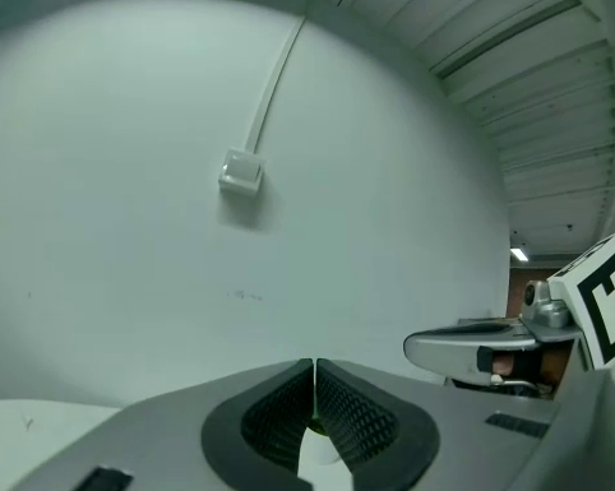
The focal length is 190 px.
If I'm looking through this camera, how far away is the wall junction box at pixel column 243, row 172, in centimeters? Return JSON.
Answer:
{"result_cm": 38.6}
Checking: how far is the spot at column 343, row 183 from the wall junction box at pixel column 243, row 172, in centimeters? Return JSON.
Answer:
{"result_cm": 27.4}
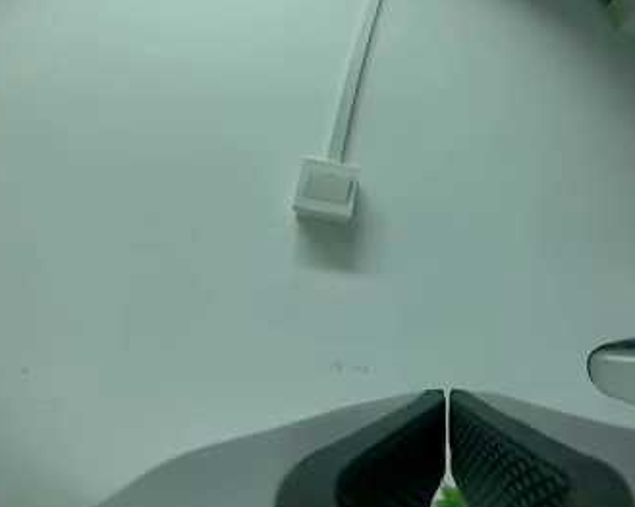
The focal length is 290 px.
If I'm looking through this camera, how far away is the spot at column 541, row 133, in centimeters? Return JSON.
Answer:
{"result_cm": 48.0}
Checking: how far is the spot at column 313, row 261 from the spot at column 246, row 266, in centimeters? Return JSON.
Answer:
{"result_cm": 9.9}
